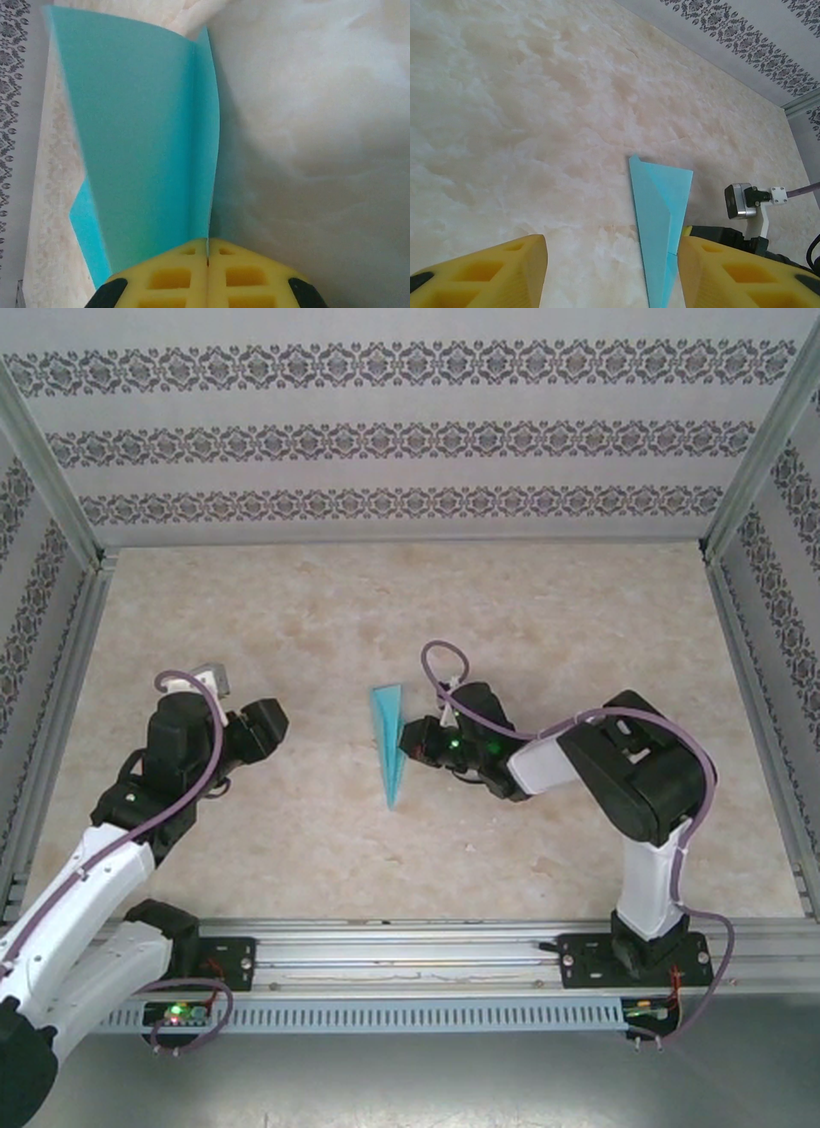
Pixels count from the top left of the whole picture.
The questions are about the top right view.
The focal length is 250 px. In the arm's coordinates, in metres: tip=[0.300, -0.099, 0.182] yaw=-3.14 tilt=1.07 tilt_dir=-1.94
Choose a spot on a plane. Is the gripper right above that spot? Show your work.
Plane: pixel (660, 218)
Where the gripper would land: (503, 272)
Gap right in the picture ≈ 0.150 m
Gap up in the picture ≈ 0.062 m
Picture right, in the arm's axes = (cos(yaw), sin(yaw)) = (cos(-3.14), sin(-3.14)) = (-1.000, -0.002)
Picture up, in the arm's axes = (-sin(yaw), cos(yaw)) = (0.002, -1.000)
Move = gap right × picture right + gap up × picture up = 0.150 × (-1.000, -0.002) + 0.062 × (0.002, -1.000) = (-0.150, -0.062) m
Goal = tip + move = (0.300, -0.099) + (-0.150, -0.062) = (0.150, -0.161) m
Length of the move = √((-0.150)² + (-0.062)²) = 0.162 m
Lined up (within 0.02 m)? 0.162 ≥ 0.02, so no
